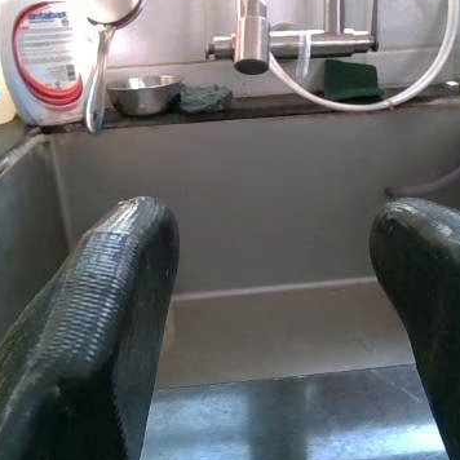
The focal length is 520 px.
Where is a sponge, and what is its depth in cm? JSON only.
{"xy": [349, 82], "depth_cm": 59.2}
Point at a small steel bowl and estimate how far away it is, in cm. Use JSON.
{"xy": [140, 96], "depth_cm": 55.2}
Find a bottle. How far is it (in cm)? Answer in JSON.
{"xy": [41, 44], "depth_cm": 52.2}
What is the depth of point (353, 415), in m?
0.142
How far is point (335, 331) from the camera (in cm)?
56.1
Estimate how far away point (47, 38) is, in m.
0.522
